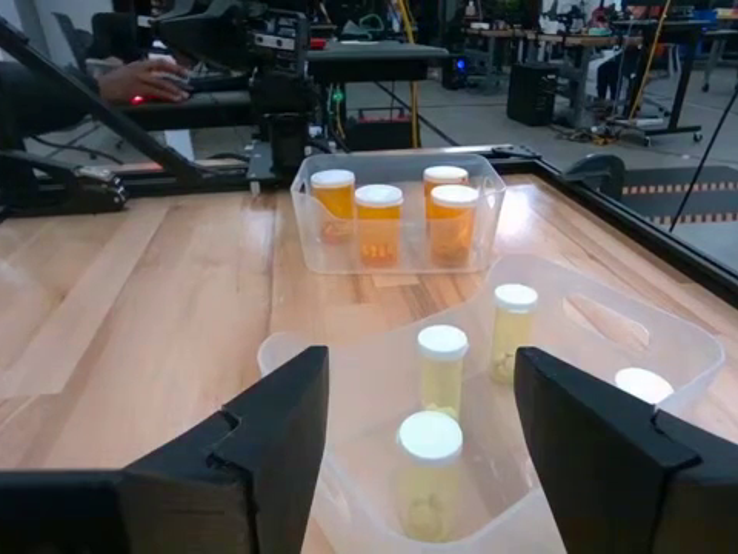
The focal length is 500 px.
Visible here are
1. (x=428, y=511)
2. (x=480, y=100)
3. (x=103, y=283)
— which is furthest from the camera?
(x=480, y=100)

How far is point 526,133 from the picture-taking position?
14.584 feet

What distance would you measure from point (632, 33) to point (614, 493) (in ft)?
16.761

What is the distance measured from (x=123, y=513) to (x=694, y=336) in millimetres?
284

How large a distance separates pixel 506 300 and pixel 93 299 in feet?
1.195

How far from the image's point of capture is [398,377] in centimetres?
31.1

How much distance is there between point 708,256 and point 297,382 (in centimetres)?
51.7

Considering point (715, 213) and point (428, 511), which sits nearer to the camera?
point (428, 511)

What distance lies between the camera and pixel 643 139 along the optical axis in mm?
4719

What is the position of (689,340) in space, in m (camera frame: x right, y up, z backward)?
(0.166, -0.033, -0.253)

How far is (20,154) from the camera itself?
60.3 centimetres

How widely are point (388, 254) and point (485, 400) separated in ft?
0.637

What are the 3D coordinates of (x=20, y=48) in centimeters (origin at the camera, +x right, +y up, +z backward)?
(-39.7, 26.0, -57.4)

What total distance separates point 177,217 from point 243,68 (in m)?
0.224

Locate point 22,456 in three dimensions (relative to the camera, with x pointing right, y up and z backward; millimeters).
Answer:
(-201, -104, -290)

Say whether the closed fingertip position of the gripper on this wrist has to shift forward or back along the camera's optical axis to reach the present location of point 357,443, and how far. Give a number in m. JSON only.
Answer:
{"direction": "forward", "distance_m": 0.187}

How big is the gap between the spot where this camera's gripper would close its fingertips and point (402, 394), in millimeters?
219

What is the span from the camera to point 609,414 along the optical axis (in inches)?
2.88

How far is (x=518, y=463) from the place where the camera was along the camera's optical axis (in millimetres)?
280

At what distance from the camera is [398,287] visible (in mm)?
469

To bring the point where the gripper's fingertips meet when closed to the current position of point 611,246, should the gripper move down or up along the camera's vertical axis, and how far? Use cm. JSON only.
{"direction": "up", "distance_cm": 5.2}

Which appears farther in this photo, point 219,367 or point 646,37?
point 646,37

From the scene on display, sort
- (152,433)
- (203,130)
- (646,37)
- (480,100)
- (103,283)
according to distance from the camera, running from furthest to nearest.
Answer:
(480,100)
(646,37)
(203,130)
(103,283)
(152,433)

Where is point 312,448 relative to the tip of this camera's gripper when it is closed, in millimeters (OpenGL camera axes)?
(-23, -12, 19)

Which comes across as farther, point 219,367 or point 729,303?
point 729,303

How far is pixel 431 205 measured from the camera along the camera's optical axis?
478 mm

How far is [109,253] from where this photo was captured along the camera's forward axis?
0.541 meters
